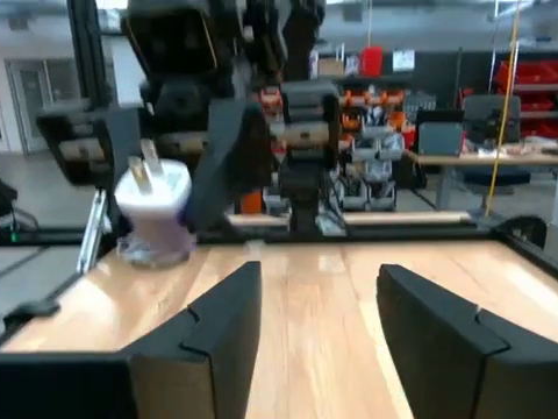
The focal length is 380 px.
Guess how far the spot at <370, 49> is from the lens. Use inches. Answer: about 85 in
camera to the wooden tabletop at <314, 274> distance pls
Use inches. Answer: about 23 in
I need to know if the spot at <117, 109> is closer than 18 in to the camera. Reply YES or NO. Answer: YES
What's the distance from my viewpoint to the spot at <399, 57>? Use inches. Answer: about 185 in
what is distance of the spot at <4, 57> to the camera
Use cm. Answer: about 482 cm
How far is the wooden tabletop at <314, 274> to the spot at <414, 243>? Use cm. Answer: about 22 cm
